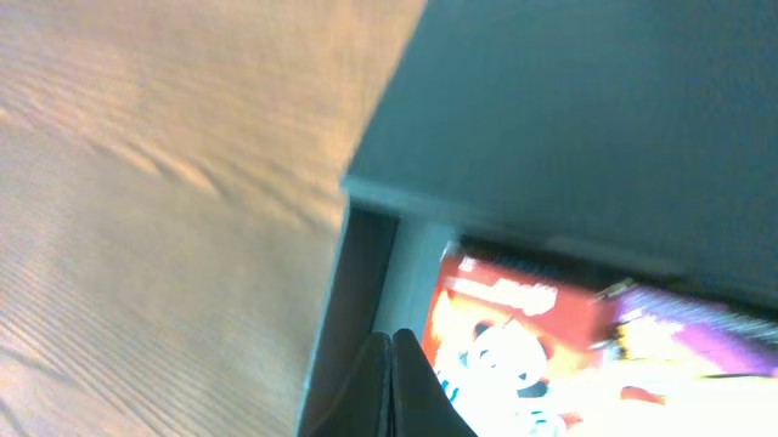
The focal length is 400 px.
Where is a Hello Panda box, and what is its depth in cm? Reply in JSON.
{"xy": [517, 323], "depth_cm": 16.8}
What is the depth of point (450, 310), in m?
0.180
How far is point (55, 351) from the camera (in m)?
0.320
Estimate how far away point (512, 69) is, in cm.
17.0
